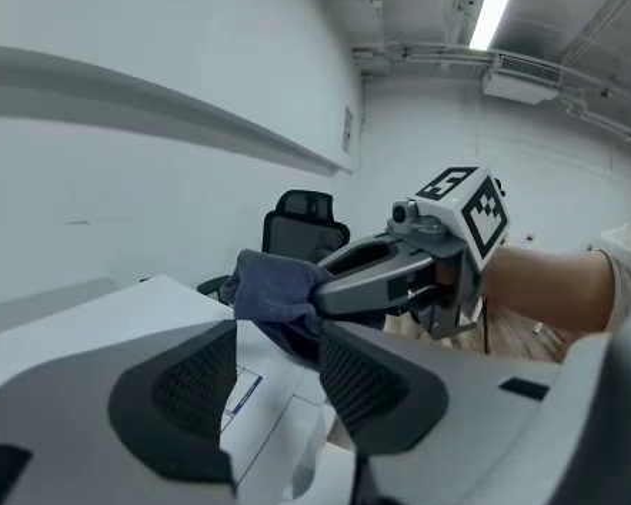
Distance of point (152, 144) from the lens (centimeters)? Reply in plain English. From where the picture was taken, point (152, 144) is about 65.2cm away.
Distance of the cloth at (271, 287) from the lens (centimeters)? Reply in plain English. From where the picture was taken, the cloth at (271, 287) is about 15.2cm away.
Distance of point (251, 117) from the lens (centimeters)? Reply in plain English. From where the picture was taken, point (251, 117) is about 95.6cm away.
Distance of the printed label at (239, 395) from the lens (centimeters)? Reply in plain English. From where the picture was taken, the printed label at (239, 395) is about 16.6cm away.
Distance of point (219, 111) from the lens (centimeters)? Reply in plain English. From where the picture was taken, point (219, 111) is about 80.1cm away.
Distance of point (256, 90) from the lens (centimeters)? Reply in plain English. From where the picture was taken, point (256, 90) is about 92.0cm away.
